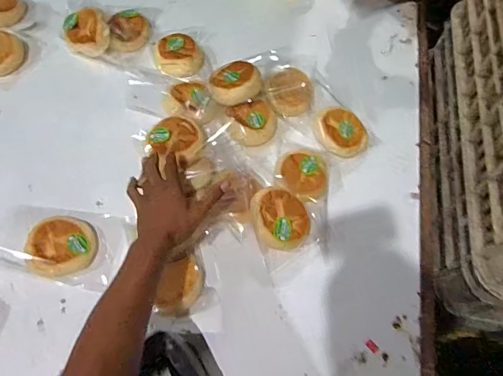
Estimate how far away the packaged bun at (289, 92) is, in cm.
81.0
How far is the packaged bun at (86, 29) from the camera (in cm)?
82.3
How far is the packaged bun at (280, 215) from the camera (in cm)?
68.2
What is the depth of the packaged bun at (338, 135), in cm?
77.6
